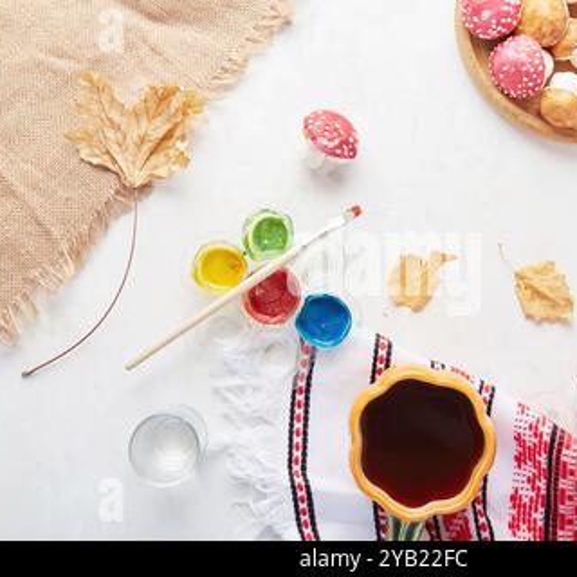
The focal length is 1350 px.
the wooden paintbrush length:
7.0 inches.
the marshmallow mushroom treat seen at (520, 67) width, estimated:
1.5 inches.
the blue paint jar seen at (323, 320) real width:
1.4 inches.
spatial distance the blue paint jar seen at (323, 320) to the marshmallow mushroom treat seen at (520, 67):
8.2 inches.
true width of the yellow ceramic bowl seen at (476, 471):
3.7 inches.
breadth of the clear glass of water:
1.8 inches.
estimated depth of the marshmallow mushroom treat seen at (520, 67):
34.5 inches.
